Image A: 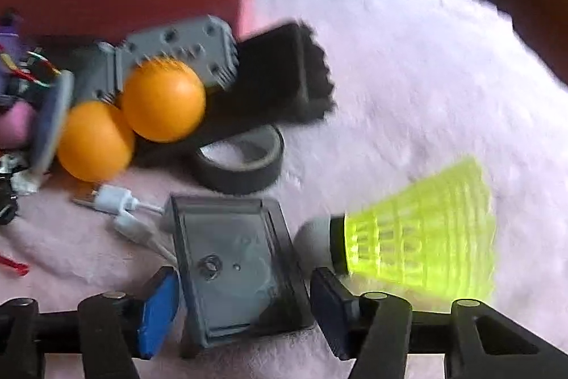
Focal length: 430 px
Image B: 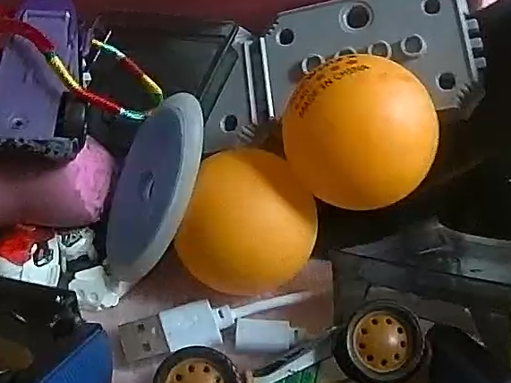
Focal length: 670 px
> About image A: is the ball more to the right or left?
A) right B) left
B
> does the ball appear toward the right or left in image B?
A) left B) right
B
